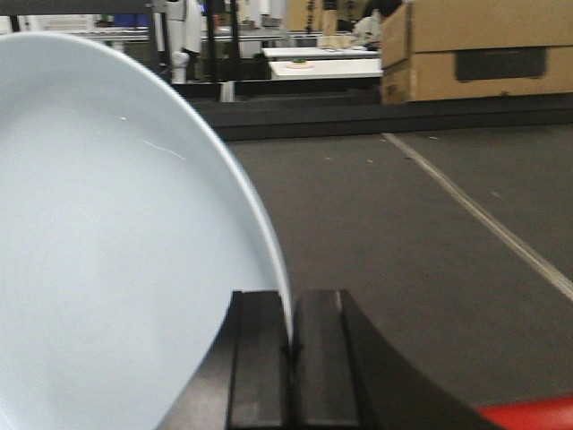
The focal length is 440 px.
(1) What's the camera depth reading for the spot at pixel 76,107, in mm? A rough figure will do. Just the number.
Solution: 156
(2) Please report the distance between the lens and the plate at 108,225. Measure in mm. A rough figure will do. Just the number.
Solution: 162
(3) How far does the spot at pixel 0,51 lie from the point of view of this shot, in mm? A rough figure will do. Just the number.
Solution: 145
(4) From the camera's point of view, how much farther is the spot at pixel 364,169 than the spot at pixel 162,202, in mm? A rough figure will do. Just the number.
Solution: 844
